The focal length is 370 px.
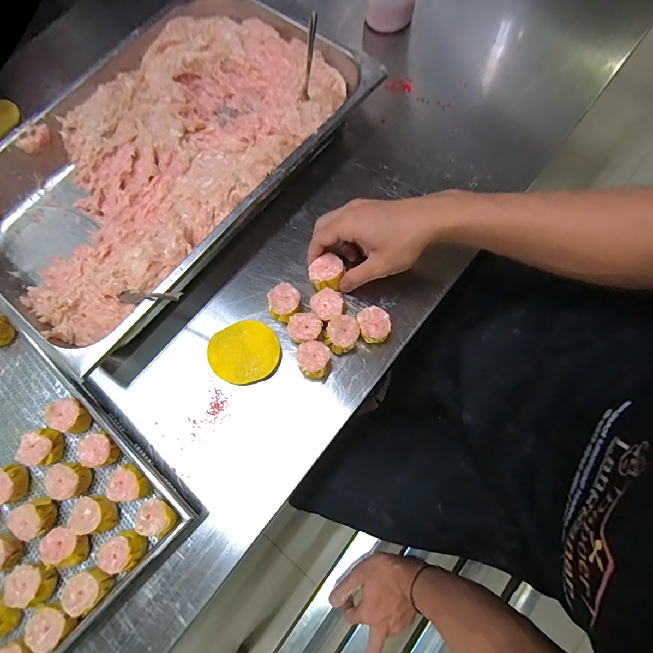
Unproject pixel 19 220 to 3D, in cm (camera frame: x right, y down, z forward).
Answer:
(-43.2, -14.7, 49.9)

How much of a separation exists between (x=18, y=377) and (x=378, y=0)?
715mm

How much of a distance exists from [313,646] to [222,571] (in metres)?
0.746

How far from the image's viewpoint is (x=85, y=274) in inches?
16.48

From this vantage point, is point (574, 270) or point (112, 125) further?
point (112, 125)

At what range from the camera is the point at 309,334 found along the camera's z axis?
1.355 ft

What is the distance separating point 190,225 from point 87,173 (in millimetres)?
182

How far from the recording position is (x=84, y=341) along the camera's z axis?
40.9 cm

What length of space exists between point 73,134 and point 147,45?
0.168 metres

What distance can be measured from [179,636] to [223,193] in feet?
1.578

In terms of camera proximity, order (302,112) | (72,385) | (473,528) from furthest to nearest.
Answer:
1. (302,112)
2. (473,528)
3. (72,385)

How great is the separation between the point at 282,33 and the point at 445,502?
66.2 cm

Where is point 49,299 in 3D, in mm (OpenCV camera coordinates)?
(-324, -30, 410)

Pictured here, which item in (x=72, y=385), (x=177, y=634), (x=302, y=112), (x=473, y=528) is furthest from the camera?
(x=302, y=112)

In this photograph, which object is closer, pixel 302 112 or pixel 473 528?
pixel 473 528

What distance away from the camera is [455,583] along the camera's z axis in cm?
40.1

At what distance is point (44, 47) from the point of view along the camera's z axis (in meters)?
1.021

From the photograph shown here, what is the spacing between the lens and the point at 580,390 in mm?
379

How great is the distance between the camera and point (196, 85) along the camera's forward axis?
565 mm

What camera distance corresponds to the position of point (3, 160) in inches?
18.41

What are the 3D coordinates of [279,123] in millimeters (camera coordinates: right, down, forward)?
(-62, -251, 483)

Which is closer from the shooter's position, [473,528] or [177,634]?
[177,634]

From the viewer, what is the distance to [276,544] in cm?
108.4
